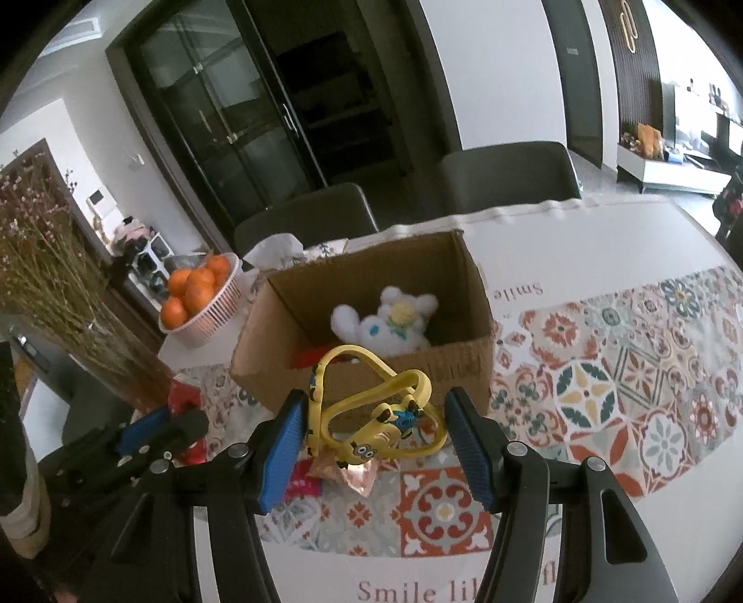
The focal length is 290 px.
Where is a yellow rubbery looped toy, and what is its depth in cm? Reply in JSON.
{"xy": [390, 424], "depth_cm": 10.3}
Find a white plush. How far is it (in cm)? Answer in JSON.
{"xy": [393, 331], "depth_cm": 29.2}
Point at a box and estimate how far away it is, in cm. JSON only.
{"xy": [287, 321], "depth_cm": 36.5}
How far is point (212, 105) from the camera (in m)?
1.009
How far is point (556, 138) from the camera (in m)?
1.024
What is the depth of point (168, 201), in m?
1.291
